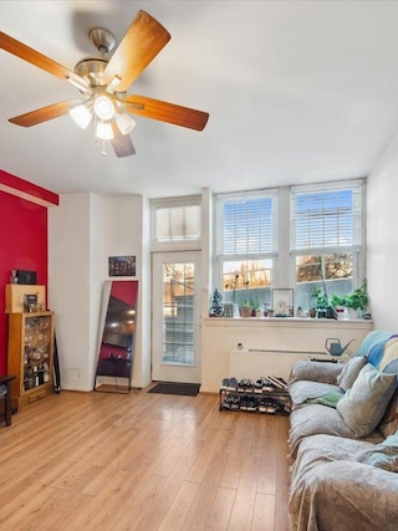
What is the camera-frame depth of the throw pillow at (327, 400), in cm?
251.0
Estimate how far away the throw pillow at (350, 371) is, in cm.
270.1
